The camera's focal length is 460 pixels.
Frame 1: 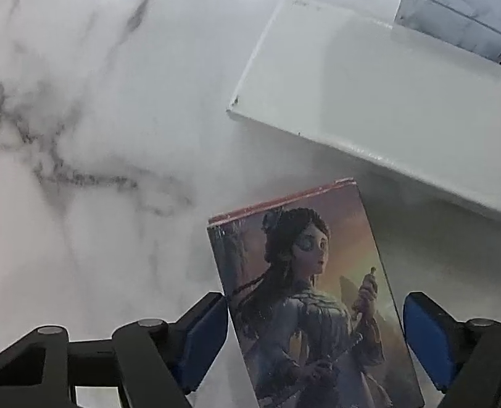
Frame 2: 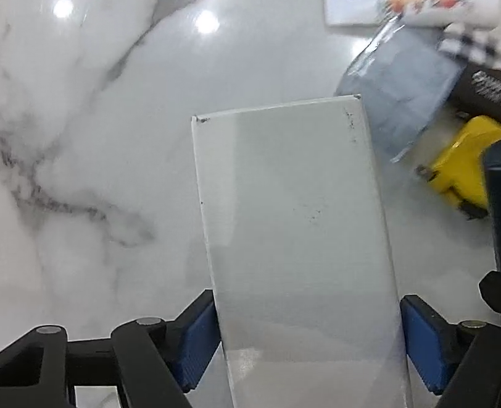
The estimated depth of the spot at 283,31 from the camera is 265 millimetres.
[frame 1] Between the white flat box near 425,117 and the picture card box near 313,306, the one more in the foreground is the picture card box.
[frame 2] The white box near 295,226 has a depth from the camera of 140 millimetres.
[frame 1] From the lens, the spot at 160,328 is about 107 millimetres away.
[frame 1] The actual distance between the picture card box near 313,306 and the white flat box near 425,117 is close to 80 millimetres.
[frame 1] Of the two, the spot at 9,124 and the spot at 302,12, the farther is the spot at 9,124.
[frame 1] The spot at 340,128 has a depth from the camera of 163 millimetres.
